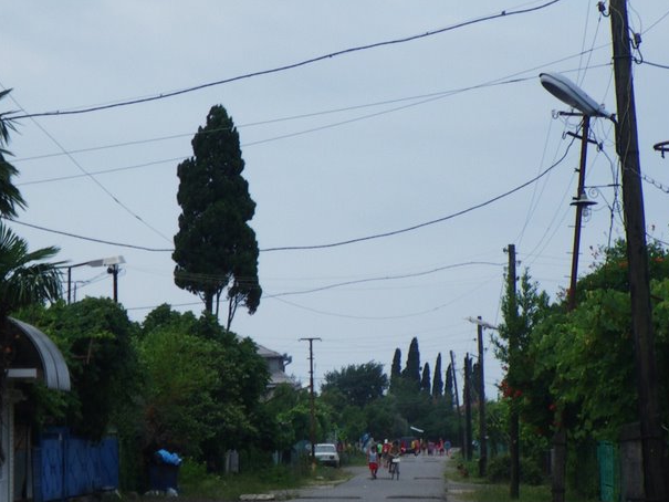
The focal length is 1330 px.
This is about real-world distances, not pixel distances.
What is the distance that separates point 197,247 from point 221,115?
6.52 metres

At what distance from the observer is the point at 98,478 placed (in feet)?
131

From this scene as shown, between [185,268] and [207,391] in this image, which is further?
[185,268]

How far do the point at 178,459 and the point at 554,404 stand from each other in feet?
59.8

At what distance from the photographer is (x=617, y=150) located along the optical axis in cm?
1809

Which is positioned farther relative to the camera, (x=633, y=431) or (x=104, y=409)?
(x=104, y=409)

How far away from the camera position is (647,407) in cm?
1767

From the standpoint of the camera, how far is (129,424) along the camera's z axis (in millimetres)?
42712

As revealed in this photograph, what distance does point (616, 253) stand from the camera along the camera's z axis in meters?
32.4

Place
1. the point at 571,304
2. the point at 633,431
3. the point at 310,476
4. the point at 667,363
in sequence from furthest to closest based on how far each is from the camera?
the point at 310,476
the point at 571,304
the point at 667,363
the point at 633,431

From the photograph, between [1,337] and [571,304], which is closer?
[1,337]

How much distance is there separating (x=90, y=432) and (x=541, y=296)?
44.3 feet

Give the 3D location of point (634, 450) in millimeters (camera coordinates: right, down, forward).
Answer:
(3969, 2647, 17742)

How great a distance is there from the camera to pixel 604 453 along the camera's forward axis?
3804 cm

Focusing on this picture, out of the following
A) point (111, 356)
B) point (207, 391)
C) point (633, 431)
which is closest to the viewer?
point (633, 431)

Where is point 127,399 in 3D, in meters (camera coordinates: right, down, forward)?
(-6.05, 4.35, 38.77)

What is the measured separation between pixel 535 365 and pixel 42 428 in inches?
510

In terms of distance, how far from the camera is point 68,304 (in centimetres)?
3825

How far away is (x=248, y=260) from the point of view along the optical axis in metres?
59.6

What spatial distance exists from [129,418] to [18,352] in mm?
13414

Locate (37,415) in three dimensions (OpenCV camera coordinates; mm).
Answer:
(-7437, 4106, 33040)

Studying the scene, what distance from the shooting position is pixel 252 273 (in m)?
60.1

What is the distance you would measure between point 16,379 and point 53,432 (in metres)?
5.80
